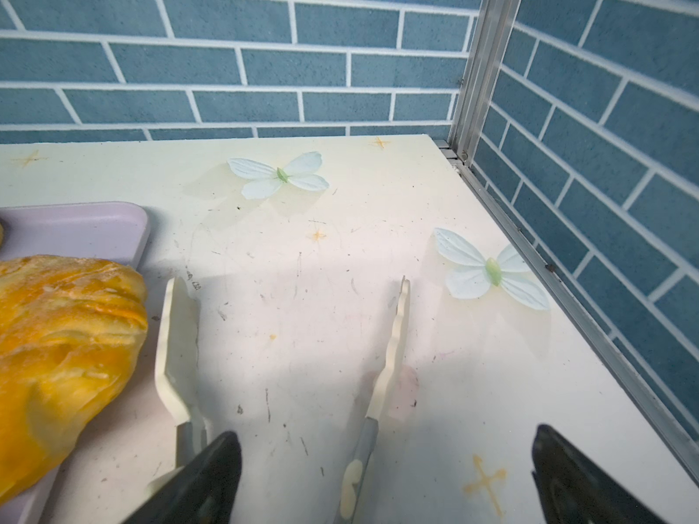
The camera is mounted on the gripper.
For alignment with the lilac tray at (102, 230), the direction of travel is left.
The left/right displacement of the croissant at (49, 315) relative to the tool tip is 152 mm left.
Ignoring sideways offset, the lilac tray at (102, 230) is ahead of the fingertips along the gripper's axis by 176 mm.
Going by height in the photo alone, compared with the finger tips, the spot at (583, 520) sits lower.
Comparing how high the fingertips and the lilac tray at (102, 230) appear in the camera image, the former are lower.
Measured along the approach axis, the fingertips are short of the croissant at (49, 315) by 54 mm.
